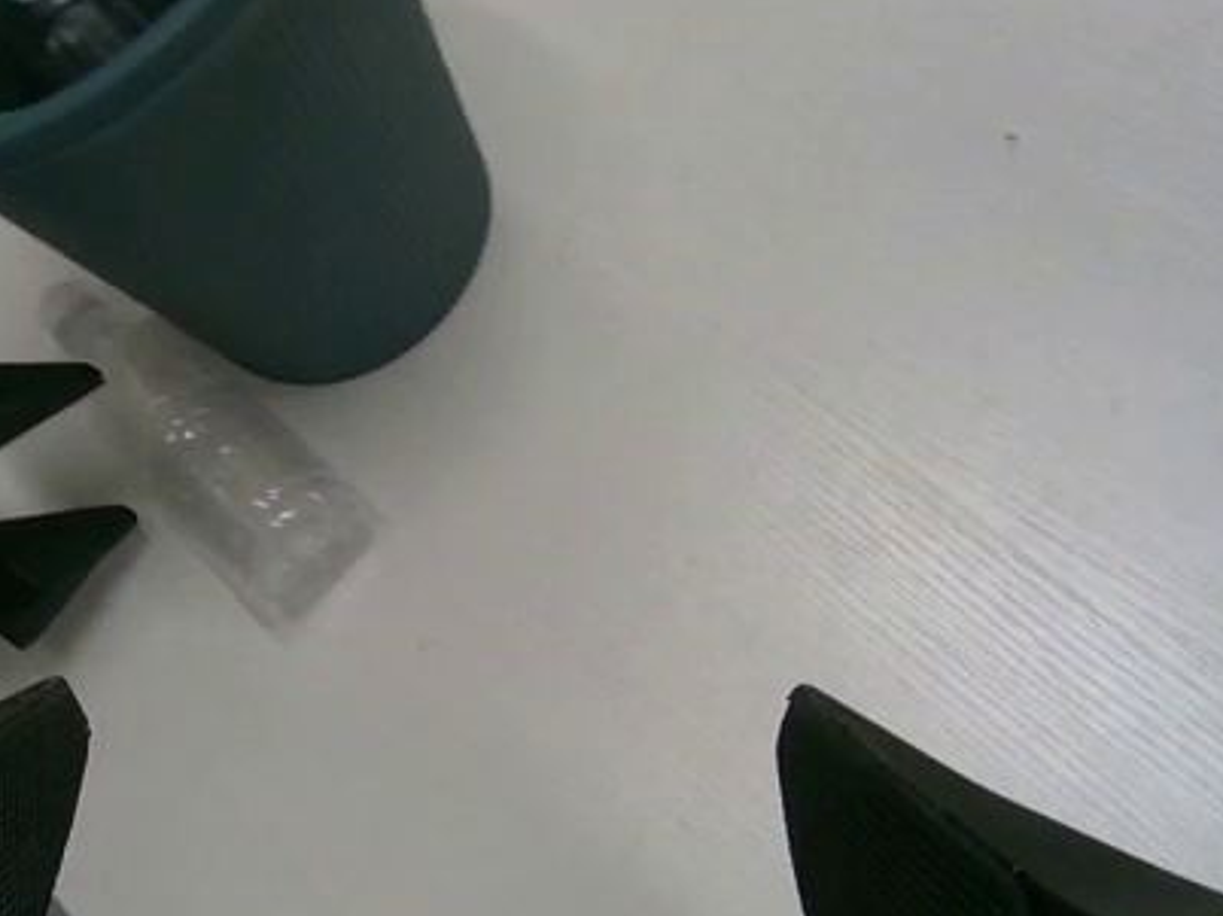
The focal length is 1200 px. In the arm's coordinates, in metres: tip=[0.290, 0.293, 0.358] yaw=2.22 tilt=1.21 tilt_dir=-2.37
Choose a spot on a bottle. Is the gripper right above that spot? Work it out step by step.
Bottle: pixel (250, 494)
Spot straight below the gripper: (751, 868)
Offset right in the image ~ -0.224 m
Offset up in the image ~ 0.178 m
Image right, in the arm's axes = (cos(yaw), sin(yaw)) = (cos(2.22), sin(2.22)) = (-0.605, 0.797)
Image up, in the arm's axes = (-sin(yaw), cos(yaw)) = (-0.797, -0.605)
Move = offset right * image right + offset up * image up = -0.224 * (-0.605, 0.797) + 0.178 * (-0.797, -0.605) = (-0.006, -0.286) m
New position = tip + move = (0.290, 0.293) + (-0.006, -0.286) = (0.284, 0.007) m
Length of the move = sqrt((-0.006)**2 + (-0.286)**2) = 0.286 m
Lined up (within 0.02 m)? 0.286 >= 0.02, so no
